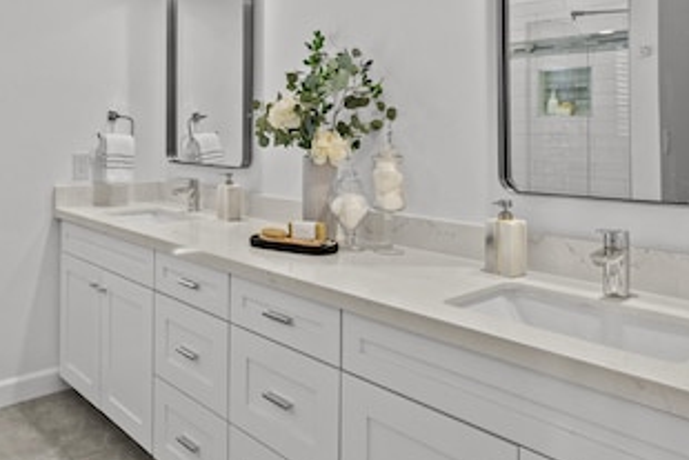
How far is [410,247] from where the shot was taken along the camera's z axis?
214 cm

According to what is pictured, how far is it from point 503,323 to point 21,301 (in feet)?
7.14

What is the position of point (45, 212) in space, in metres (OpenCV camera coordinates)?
(-1.34, -0.07, 2.74)

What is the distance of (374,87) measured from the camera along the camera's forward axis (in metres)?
2.13

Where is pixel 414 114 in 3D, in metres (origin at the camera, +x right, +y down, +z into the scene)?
(0.21, -0.37, 2.10)

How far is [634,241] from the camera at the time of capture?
1737 mm

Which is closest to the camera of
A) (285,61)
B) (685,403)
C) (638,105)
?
(685,403)

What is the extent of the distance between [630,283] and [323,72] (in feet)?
3.46

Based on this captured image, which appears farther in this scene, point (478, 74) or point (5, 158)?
point (5, 158)

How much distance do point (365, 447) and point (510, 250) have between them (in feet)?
2.03

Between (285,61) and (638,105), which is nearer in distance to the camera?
(638,105)

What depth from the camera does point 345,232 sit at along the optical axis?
2107mm

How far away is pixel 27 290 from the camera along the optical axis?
8.95 feet

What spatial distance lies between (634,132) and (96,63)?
220cm

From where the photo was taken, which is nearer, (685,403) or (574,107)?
(685,403)

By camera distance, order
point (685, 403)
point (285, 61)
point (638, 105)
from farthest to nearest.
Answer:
point (285, 61), point (638, 105), point (685, 403)

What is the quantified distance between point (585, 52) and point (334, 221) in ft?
2.98

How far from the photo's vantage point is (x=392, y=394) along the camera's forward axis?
4.95 ft

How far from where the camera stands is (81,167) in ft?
9.30

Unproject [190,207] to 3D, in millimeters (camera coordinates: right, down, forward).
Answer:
(-693, -99, 2832)

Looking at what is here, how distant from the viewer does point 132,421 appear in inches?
92.3

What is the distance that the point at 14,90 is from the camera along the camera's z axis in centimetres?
255

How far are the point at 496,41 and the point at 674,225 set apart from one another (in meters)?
0.64
